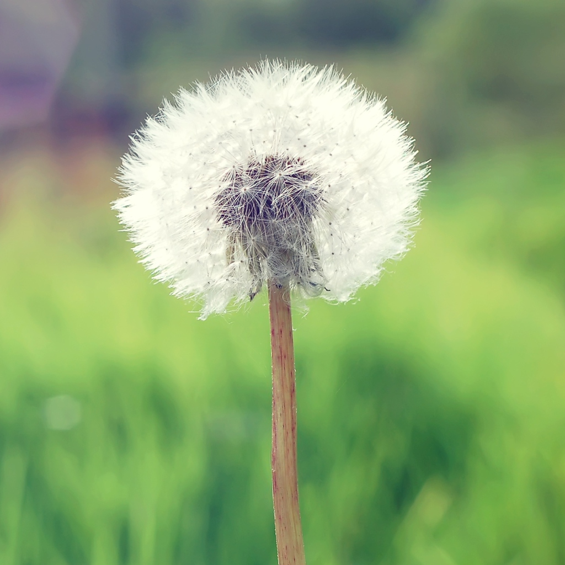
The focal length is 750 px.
Query: What's the physical length of the fluffy white seed at (269, 187)?
Result: 4.6 centimetres.
Query: will need to grip the dark seed center at (273, 219), how wide is it
Result: 1.3 centimetres.
Query: How far are the dark seed center at (273, 219) and the fluffy white seed at (269, 187) from each other?
Result: 0.4 centimetres.
Query: Quick one: depth of the fluffy white seed at (269, 187)?
Result: 10.3 centimetres.
